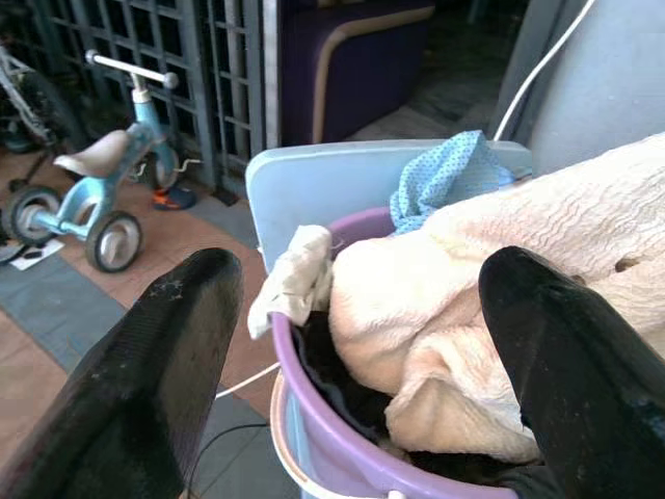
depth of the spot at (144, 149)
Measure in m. 1.239 m
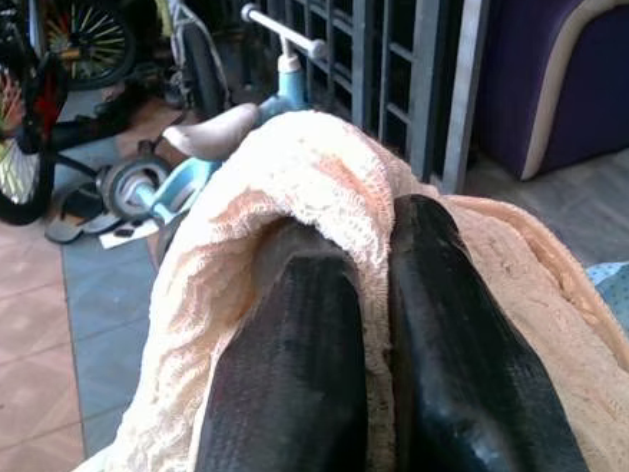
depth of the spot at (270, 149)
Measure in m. 0.098 m
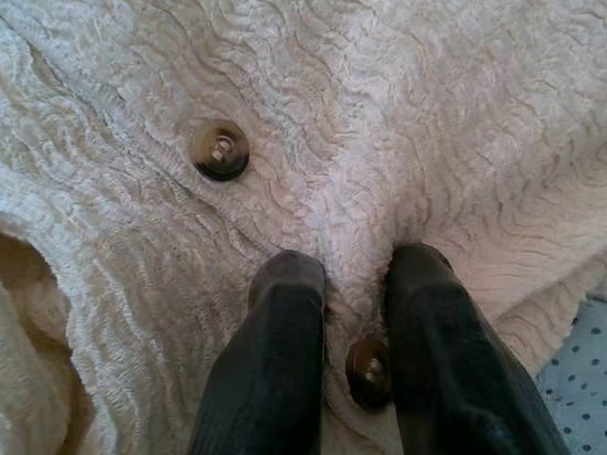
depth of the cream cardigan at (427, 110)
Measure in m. 0.095 m
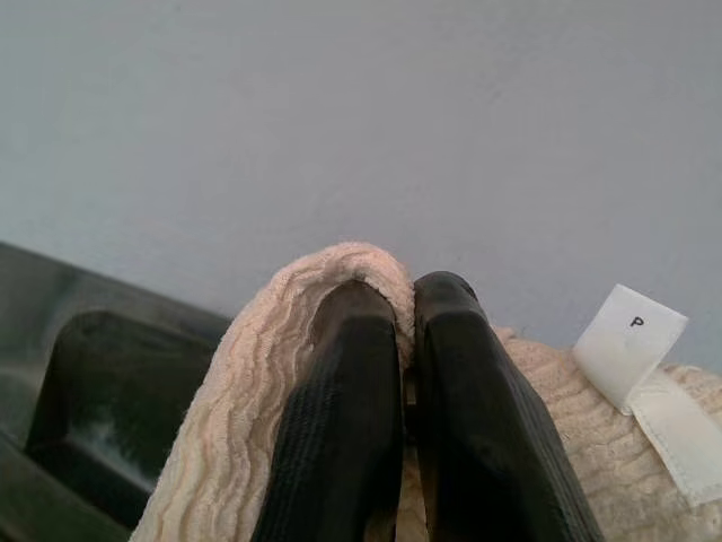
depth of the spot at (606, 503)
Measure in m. 0.079 m
